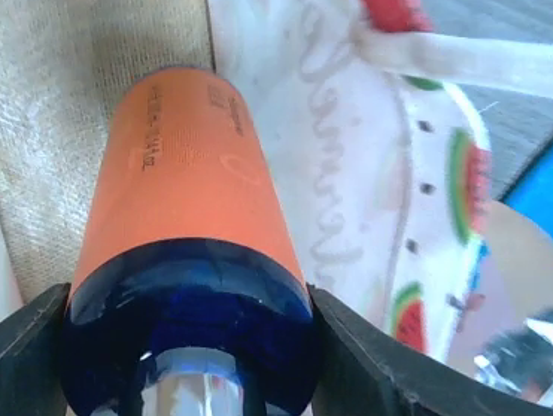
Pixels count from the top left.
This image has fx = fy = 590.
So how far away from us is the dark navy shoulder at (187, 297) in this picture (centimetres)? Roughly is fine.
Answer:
About 11 cm
